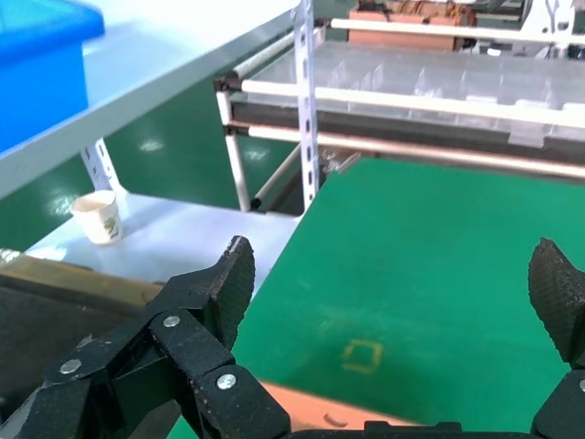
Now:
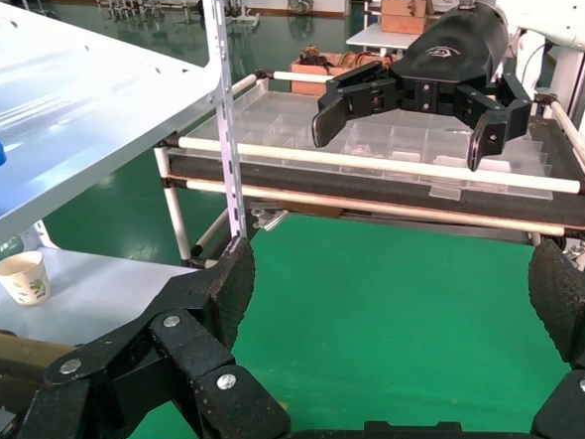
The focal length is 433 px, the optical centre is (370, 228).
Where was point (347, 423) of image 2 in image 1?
[449, 368]
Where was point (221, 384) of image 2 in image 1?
on the gripper
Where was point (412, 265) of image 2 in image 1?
[501, 210]
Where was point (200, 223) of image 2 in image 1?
[253, 182]
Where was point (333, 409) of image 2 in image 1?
[432, 353]
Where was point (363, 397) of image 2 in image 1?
[463, 342]
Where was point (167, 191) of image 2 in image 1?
[228, 139]
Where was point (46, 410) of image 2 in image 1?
on the gripper
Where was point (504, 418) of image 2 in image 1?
out of view
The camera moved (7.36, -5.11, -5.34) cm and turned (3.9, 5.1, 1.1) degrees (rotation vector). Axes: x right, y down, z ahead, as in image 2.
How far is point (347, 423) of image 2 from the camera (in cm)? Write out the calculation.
Same point in image 1: (449, 368)
Lens distortion: small
Without the rotation = (449, 368) rotated by (-3.9, -5.1, -1.1) degrees = (414, 398)
Disparity in x = 414 − 347 = 67 px
Pixels from centre = 414 − 370 = 44 px
Depth = (focal length × move right − pixels from centre × move ahead) / disparity = (433 × 7.36 − 44 × (-5.34)) / 67 = (3186.88 − (-234.96)) / 67 = 3421.84 / 67 = 51.1 cm
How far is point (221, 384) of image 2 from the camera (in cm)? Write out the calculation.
Same point in image 1: it moves with the camera, so can't triangulate
Depth ≈ 8.7 cm
